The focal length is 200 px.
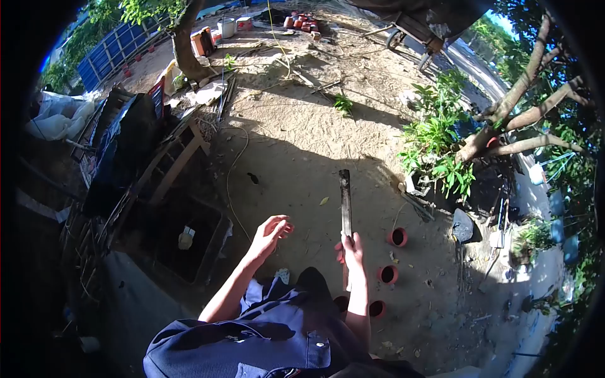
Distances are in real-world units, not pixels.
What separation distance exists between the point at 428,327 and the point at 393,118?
7.422ft

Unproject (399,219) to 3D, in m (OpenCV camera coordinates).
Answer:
(0.784, 0.231, 1.637)

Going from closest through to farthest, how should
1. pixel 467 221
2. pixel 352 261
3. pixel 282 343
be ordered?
pixel 282 343
pixel 352 261
pixel 467 221

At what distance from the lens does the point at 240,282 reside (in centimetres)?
42.4

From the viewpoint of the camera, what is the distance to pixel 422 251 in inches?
61.96

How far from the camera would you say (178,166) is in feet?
3.835

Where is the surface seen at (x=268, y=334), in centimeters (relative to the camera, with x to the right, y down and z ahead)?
(-7.5, 23.6, 25.9)

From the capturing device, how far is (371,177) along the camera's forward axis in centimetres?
174.8

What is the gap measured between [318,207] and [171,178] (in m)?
1.195

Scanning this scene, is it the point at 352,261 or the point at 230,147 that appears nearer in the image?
the point at 352,261

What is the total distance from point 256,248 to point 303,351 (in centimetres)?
29.5

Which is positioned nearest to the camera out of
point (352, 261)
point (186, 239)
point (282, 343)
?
point (282, 343)

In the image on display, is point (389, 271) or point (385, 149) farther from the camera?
point (385, 149)

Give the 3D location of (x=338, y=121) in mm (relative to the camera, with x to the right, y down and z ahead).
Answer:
(256, -737, 1879)

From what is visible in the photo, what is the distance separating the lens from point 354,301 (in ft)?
1.512

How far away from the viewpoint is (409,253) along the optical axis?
1.552 m

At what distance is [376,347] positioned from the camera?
4.042 ft

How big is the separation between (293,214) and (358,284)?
111.5 centimetres

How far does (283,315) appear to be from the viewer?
376mm

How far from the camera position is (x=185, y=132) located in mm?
1094

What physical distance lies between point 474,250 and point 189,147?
3.125 metres

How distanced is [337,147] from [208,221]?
1293 millimetres

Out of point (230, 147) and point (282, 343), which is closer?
point (282, 343)
